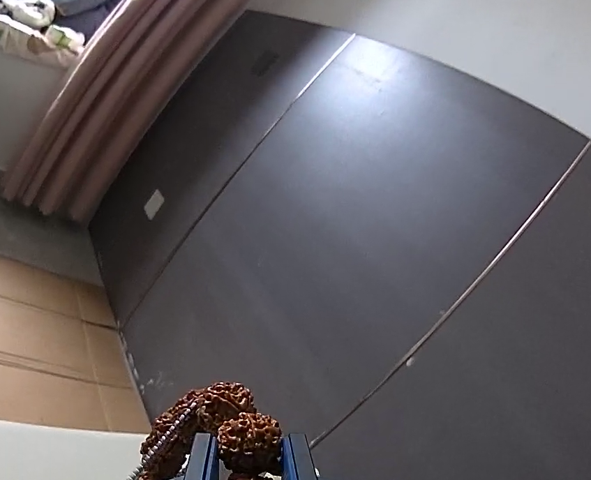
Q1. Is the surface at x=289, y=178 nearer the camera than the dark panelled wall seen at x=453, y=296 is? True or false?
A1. False.

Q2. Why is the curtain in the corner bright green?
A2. The curtain isn't green; it's a dusty mauve-brown.

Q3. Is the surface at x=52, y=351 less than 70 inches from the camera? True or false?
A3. True.

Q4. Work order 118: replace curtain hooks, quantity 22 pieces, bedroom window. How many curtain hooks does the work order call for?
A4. 22 pieces

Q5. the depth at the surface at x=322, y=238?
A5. 36.9 inches.

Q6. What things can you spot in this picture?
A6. I can see brown textured beads, gripper jaws, a dark panelled surface, a curtain, brown cardboard-like panels and some piled items in the top left corner.

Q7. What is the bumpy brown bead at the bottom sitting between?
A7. The two gripper jaws

